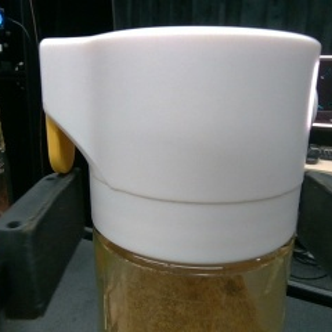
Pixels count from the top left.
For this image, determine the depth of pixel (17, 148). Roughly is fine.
4 feet
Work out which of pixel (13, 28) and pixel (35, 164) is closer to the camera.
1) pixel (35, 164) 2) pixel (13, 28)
2
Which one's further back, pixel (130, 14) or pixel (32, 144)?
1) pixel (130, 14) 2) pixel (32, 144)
1
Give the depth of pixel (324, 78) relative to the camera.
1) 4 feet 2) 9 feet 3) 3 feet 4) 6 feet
4
